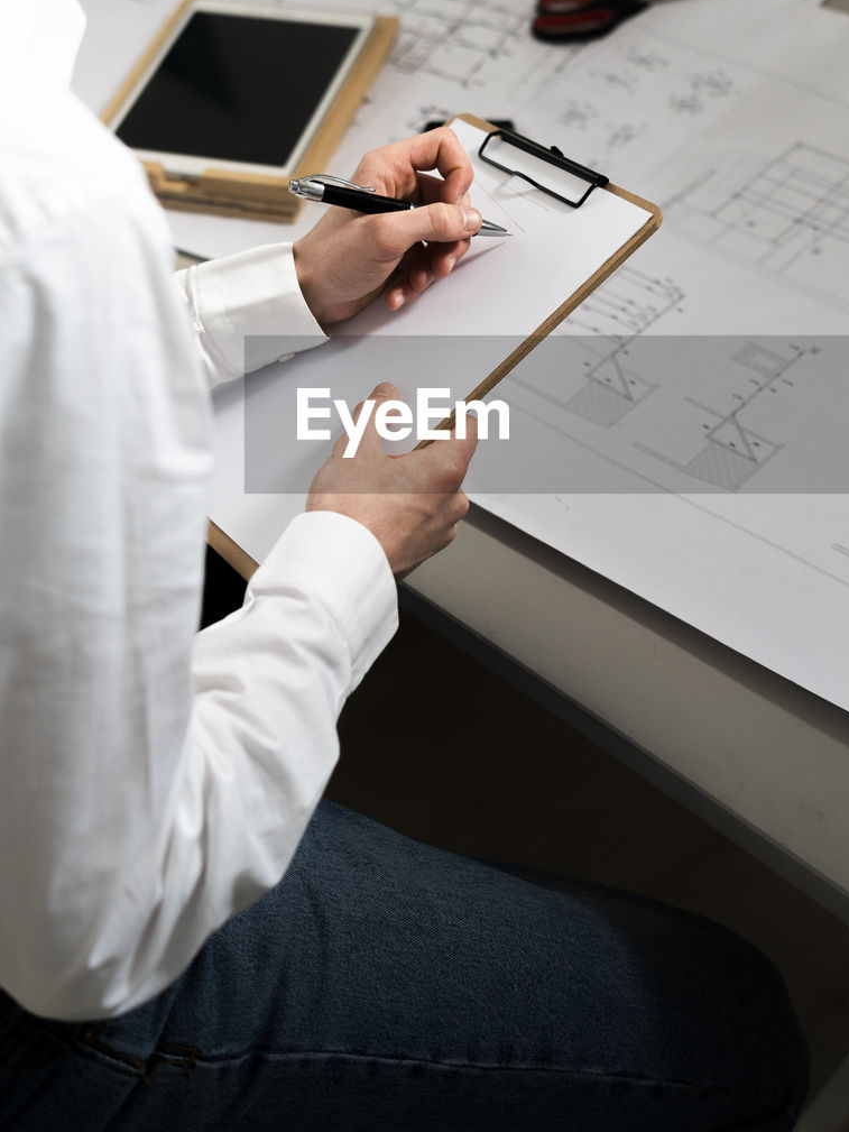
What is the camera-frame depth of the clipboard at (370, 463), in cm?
74.5
